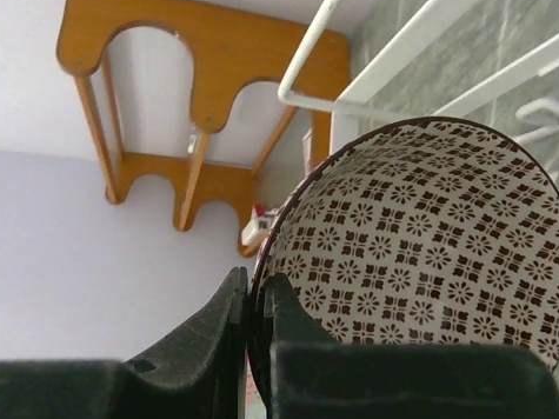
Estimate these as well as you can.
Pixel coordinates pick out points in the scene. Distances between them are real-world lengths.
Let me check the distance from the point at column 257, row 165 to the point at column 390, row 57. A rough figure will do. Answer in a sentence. The distance is about 77 cm.
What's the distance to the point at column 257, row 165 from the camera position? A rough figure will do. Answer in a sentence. Its depth is about 95 cm.
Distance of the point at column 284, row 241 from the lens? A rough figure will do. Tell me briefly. Estimated at 16 cm.
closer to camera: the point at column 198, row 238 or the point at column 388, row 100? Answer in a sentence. That would be the point at column 388, row 100.
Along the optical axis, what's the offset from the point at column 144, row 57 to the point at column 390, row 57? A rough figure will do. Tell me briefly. Something like -44 cm.
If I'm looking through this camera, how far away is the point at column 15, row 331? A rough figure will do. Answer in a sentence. It's about 85 cm away.
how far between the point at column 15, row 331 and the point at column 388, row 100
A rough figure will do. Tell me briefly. Around 80 cm.
